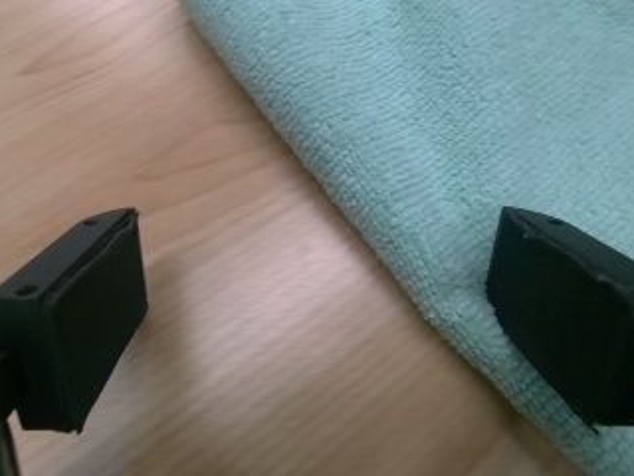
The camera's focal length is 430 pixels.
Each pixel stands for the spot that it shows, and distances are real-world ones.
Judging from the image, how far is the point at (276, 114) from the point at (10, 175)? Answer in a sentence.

I'd say 7.6 cm.

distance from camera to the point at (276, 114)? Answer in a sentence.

It's about 11.7 cm away.

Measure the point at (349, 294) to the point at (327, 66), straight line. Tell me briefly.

About 5.8 cm apart.

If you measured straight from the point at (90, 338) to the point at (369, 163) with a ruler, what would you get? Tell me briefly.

~7.0 cm

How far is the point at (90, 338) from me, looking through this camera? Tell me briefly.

Around 7.0 cm.

